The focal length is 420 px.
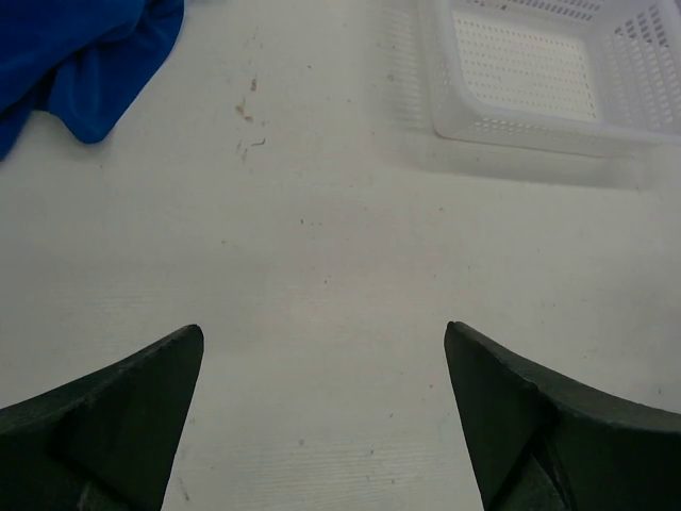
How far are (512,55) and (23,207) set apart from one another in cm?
58.2

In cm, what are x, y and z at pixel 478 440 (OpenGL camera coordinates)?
(3.6, -5.0, -11.5)

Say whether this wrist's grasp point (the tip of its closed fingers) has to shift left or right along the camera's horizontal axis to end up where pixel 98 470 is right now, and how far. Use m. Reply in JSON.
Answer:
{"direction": "left", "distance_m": 0.042}

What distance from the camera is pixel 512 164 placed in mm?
509

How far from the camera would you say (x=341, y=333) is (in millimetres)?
390

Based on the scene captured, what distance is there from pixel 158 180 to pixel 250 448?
0.249m

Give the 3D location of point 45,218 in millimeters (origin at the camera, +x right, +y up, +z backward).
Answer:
(-250, 33, -339)

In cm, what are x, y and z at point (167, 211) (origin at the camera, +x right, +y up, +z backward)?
(-16.1, 4.3, -37.0)

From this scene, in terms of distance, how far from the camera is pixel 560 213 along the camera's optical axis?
0.512m

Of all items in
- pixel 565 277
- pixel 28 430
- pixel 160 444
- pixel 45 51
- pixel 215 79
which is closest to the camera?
pixel 28 430

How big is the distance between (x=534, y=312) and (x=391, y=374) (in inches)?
7.43

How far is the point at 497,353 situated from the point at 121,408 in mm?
92

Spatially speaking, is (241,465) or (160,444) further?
(241,465)

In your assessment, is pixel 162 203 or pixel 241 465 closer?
pixel 241 465

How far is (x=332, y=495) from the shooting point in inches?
13.85

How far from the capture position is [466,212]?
1.541ft

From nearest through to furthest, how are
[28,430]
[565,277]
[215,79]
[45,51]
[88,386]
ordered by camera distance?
[28,430]
[88,386]
[45,51]
[215,79]
[565,277]

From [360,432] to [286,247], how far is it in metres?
0.183

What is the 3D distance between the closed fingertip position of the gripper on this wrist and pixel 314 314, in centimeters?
24.1

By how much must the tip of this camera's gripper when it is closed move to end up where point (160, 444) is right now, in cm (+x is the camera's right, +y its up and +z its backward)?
(-4.2, -2.6, 3.7)

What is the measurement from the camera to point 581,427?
66 millimetres

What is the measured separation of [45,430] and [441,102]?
0.454m

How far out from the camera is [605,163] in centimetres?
56.1

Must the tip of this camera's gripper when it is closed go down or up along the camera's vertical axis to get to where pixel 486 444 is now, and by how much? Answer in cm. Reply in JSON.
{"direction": "down", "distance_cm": 2.4}

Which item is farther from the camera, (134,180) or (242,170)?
(242,170)

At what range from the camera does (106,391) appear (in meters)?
0.086

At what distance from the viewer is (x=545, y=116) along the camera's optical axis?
1.317 ft
